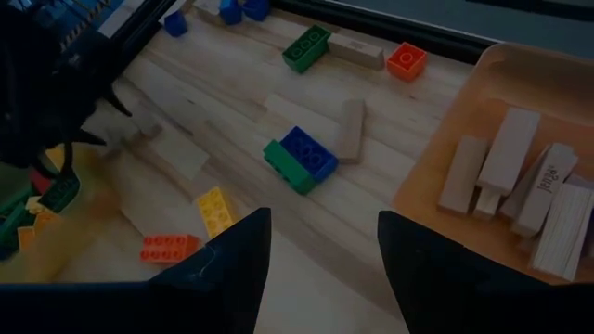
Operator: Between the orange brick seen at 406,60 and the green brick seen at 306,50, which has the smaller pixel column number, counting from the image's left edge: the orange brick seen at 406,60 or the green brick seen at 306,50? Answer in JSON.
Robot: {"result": "the green brick"}
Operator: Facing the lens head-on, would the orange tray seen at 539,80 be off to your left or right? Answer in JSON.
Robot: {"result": "left"}
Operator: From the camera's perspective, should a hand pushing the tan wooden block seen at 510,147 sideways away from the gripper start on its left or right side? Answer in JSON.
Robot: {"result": "left"}
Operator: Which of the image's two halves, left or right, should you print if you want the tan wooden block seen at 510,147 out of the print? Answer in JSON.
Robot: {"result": "left"}
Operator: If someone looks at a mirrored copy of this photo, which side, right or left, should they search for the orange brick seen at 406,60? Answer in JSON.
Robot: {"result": "left"}
